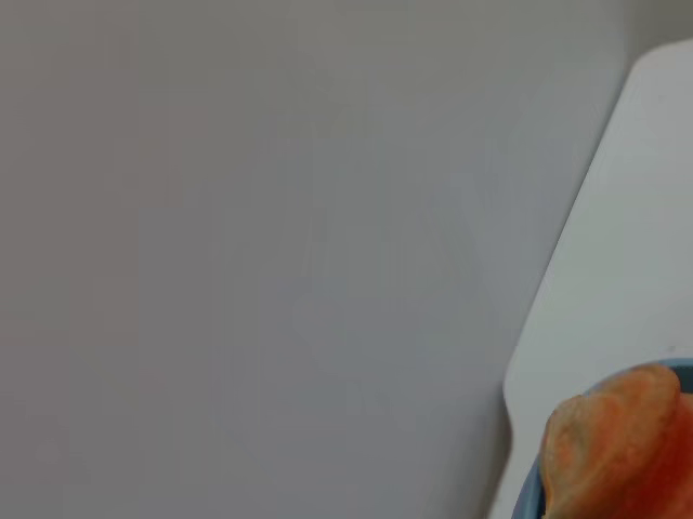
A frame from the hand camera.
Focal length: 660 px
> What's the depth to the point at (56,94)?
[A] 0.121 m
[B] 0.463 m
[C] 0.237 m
C
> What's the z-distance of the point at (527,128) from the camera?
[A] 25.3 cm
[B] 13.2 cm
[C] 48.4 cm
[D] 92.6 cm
C
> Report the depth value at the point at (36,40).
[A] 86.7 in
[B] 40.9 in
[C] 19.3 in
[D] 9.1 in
D
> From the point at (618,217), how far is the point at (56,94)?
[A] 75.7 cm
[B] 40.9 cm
B
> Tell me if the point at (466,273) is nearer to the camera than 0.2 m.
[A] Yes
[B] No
B
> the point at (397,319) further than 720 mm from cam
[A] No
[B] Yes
A
